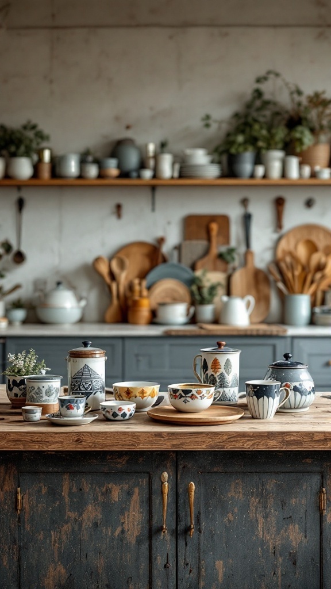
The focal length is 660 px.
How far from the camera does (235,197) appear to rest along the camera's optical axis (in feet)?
16.1

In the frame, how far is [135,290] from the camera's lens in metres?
4.74

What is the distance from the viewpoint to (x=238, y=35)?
4832 millimetres

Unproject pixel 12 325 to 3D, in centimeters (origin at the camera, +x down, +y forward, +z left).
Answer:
(22, 470, 109)

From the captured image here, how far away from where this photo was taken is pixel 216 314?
4.84 m

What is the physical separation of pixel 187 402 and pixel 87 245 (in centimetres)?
313

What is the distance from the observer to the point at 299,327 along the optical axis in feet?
14.9

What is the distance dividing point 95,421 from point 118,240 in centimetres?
309

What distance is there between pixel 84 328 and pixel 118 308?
0.48 m

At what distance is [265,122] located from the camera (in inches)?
191

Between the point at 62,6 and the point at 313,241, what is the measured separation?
2.54m

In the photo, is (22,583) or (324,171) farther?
(324,171)

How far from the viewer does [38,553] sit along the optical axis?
188 centimetres

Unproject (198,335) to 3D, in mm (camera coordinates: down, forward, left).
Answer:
(263, 4199, -211)

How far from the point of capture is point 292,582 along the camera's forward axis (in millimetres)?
1880

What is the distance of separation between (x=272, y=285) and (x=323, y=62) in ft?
5.51

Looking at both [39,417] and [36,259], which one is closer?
[39,417]

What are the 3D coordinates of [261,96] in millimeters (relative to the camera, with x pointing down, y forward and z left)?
(-1443, 4797, -699)

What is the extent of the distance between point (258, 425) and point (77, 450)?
1.69 ft

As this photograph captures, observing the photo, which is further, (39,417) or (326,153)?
(326,153)

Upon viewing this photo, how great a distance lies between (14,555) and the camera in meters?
1.88
